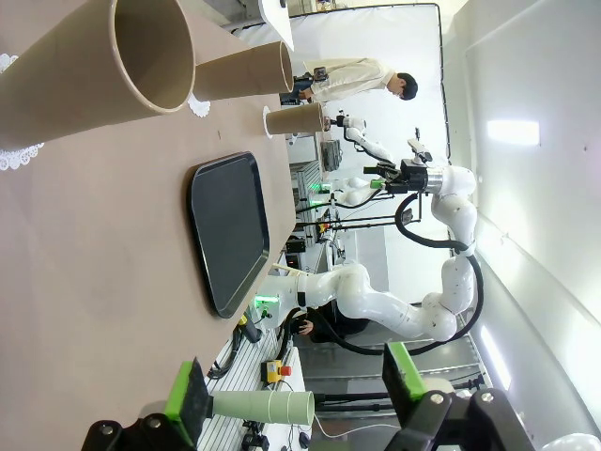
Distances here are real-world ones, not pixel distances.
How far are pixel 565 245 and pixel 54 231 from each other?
108.27 inches

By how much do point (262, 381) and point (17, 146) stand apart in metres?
1.168

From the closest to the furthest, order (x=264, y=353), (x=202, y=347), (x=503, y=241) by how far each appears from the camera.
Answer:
1. (x=202, y=347)
2. (x=264, y=353)
3. (x=503, y=241)

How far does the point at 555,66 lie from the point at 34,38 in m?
2.793

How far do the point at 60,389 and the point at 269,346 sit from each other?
1.090 meters

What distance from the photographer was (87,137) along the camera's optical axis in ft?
0.923

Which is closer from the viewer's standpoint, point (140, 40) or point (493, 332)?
point (140, 40)

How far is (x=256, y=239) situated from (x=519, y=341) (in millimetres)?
3014

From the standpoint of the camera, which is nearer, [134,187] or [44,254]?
[44,254]

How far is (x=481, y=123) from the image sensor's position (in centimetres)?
333.4

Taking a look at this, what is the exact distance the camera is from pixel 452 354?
368.6 cm

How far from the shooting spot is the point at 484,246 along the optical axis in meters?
3.550

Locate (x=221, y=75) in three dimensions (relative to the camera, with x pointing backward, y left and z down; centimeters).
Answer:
(-47.7, 11.9, -23.7)

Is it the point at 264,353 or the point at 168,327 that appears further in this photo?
the point at 264,353

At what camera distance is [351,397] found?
146.0 cm

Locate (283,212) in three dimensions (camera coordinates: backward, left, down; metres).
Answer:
(-1.023, 0.047, -0.050)

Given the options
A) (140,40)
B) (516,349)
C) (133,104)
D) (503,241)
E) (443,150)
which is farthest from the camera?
(443,150)

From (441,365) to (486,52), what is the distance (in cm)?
357.4

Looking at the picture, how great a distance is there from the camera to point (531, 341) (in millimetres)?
2360

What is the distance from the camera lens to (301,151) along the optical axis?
3.237 meters

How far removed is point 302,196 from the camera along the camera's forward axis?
2.702 meters

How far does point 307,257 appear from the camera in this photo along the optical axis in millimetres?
2902

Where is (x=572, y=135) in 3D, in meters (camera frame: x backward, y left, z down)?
(-1.733, -1.891, -0.647)
